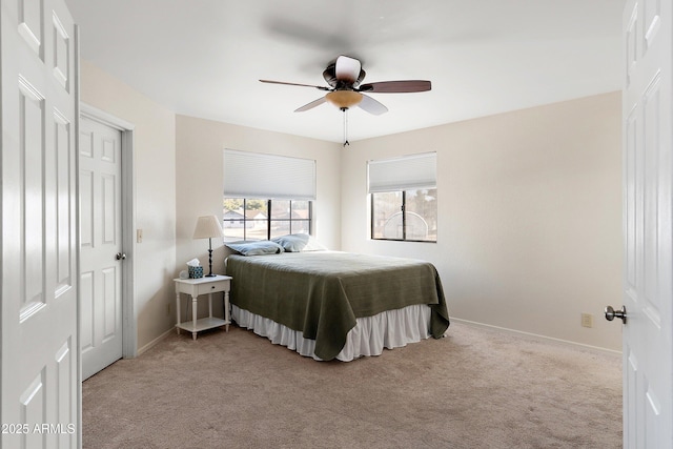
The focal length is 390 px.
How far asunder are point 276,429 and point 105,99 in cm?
272

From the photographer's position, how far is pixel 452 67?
3.01 meters

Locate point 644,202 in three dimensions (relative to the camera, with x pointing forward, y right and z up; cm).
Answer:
(108, 84, 6)

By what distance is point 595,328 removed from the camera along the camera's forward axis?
3660 millimetres

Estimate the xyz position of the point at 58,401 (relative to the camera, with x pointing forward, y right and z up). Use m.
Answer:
(1.12, -0.79, -0.50)

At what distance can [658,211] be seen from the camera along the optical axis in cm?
93

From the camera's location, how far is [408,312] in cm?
387

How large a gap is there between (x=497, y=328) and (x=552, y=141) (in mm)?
2039

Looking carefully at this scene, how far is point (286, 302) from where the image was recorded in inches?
146

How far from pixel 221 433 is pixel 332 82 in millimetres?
2470

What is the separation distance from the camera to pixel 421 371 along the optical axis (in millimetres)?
3145

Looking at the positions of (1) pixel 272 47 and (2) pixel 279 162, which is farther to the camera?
(2) pixel 279 162

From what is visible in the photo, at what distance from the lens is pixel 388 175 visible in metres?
5.43

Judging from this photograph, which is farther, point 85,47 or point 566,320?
point 566,320

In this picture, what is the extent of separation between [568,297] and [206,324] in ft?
12.0

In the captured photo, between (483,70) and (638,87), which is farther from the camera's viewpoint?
(483,70)

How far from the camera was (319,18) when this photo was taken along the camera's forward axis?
2277mm

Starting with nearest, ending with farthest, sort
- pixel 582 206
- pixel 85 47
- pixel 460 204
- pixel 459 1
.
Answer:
pixel 459 1
pixel 85 47
pixel 582 206
pixel 460 204

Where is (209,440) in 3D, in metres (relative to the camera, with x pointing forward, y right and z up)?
(2.19, -0.71, -1.20)

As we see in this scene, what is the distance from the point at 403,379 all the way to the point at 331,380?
55 cm

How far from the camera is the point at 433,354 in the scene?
3.53 meters

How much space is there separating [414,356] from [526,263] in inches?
63.9

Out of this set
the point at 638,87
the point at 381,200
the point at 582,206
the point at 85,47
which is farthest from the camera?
the point at 381,200
